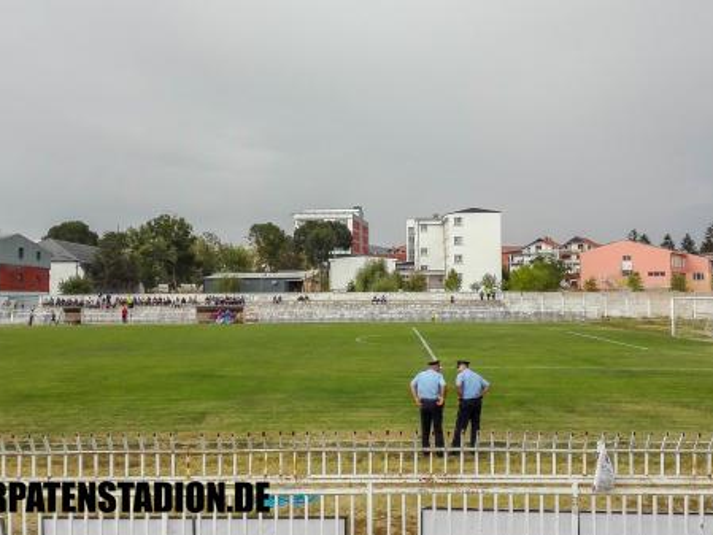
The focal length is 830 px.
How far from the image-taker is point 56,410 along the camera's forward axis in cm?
2059

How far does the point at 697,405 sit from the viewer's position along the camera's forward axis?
69.5 feet

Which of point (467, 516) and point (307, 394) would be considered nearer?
point (467, 516)

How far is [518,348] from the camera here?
40.7m

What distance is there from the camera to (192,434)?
17.0 m

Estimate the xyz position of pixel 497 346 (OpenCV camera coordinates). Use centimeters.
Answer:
(713, 401, 4188)

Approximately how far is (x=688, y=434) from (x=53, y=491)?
1293 cm

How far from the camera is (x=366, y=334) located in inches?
2143

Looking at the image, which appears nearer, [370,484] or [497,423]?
[370,484]

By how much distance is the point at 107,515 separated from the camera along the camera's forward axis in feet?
29.1

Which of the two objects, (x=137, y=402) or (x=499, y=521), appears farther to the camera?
(x=137, y=402)

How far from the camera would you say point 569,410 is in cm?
2015

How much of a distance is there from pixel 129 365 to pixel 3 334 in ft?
104

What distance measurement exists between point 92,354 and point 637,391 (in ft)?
81.6

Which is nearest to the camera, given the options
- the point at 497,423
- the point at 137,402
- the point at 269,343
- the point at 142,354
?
the point at 497,423

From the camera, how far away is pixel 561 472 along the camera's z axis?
13153 millimetres

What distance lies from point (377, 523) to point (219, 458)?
241 cm

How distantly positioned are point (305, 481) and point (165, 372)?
71.0ft

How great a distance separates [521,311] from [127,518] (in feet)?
241

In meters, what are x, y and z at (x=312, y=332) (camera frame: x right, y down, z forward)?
(-3.08, 4.52, 57.35)

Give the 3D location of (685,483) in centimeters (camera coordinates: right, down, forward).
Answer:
(368, 242, 930)

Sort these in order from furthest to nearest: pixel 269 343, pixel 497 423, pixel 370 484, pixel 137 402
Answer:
1. pixel 269 343
2. pixel 137 402
3. pixel 497 423
4. pixel 370 484

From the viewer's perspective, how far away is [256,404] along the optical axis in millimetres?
21478
